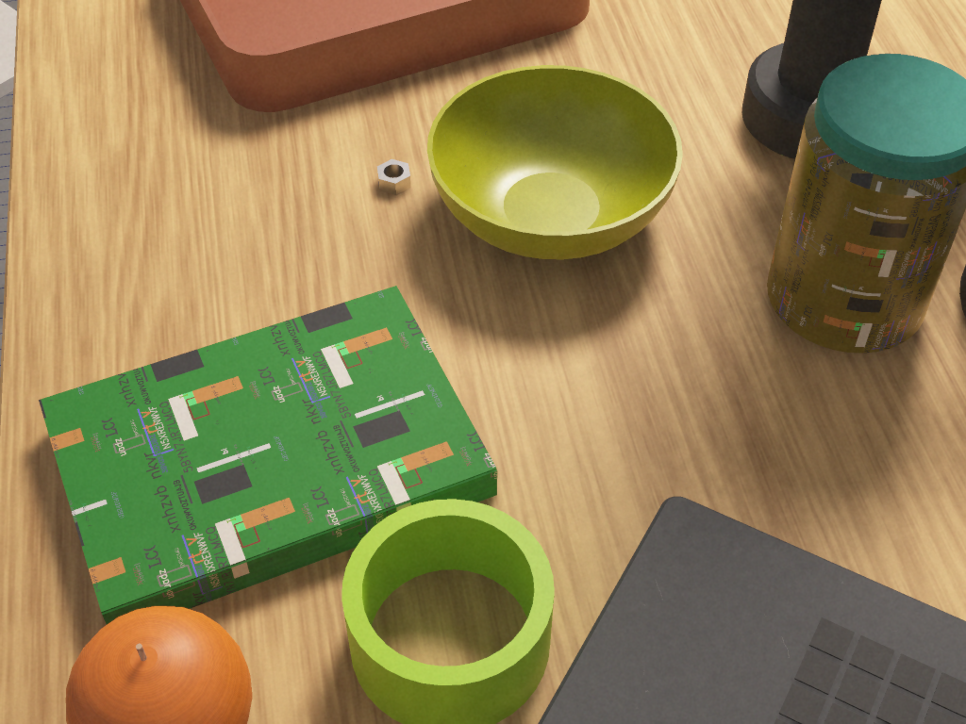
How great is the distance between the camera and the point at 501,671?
0.569 m

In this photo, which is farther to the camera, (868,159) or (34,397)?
(34,397)

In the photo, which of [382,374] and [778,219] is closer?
[382,374]

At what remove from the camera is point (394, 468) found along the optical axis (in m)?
0.667

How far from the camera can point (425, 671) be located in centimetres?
56.9

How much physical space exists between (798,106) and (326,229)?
0.297 meters

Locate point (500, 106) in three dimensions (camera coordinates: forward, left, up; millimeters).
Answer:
(828, -11, 157)

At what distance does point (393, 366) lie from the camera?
709 millimetres

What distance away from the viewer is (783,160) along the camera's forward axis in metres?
0.844

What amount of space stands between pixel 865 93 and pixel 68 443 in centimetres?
43.2

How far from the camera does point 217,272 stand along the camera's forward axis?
2.568ft

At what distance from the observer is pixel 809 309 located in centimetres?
72.6

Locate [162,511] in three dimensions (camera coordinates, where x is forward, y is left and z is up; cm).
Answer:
(65.1, 15.4, -7.2)

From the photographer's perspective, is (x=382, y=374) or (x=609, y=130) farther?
(x=609, y=130)

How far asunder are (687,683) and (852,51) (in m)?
0.401

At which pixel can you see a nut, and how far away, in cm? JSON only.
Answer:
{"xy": [391, 172], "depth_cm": 83.2}

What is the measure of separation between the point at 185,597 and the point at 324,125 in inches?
13.86

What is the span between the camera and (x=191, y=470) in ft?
2.185
